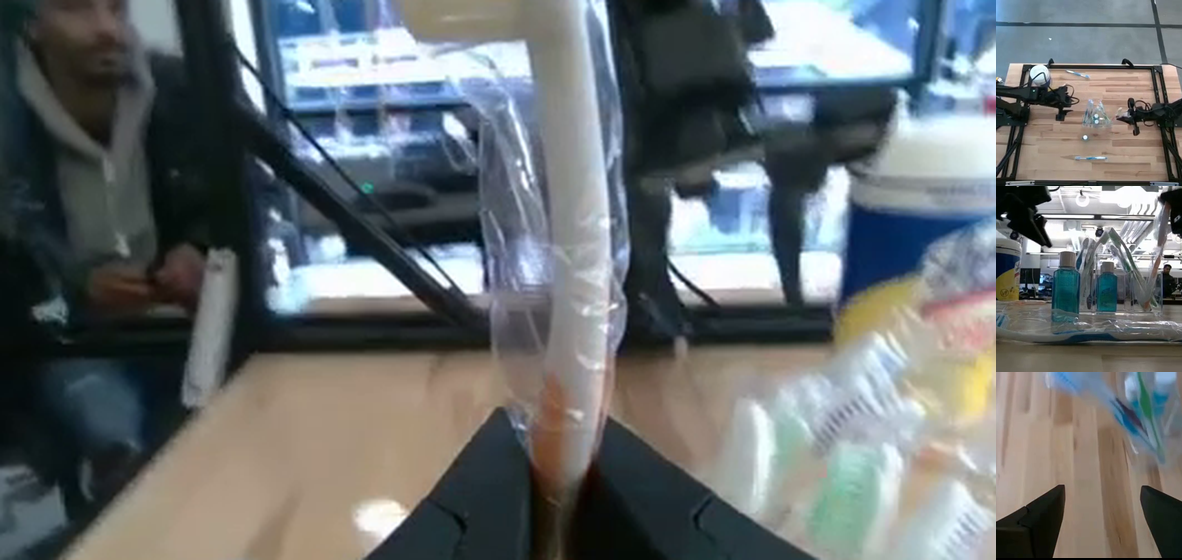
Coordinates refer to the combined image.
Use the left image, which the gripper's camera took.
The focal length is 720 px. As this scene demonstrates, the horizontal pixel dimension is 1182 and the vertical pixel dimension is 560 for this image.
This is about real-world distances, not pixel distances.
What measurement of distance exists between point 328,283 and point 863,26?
3141 millimetres

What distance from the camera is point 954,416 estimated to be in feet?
1.643

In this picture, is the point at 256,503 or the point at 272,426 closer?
the point at 256,503

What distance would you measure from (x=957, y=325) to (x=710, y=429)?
17.7cm

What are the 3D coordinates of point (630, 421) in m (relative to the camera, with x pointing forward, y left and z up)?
(0.548, -0.101, -0.108)

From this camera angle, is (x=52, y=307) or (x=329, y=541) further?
(x=52, y=307)

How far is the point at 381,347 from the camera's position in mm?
695

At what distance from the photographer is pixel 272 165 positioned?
64.9cm

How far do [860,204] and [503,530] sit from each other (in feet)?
1.647

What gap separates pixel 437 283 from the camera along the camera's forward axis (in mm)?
684

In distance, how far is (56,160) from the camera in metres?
1.194

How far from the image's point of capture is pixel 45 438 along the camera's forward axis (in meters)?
1.136

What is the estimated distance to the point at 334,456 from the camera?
0.515m

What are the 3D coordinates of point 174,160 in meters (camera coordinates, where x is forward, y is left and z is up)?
(1.301, 0.589, 0.216)

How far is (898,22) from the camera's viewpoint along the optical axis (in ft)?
10.173

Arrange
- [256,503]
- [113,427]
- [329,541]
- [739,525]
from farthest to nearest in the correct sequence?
1. [113,427]
2. [256,503]
3. [329,541]
4. [739,525]

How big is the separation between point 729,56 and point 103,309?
2.290ft
